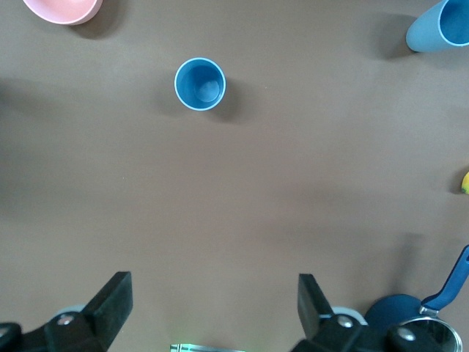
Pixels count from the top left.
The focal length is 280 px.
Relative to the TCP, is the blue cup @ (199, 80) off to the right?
no
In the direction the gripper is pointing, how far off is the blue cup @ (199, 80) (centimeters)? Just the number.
39.1
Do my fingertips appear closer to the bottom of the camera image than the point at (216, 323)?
no
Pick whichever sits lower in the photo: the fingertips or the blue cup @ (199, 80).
the fingertips
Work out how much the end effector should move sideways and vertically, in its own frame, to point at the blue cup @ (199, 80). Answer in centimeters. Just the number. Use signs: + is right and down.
[-5.4, -19.7]
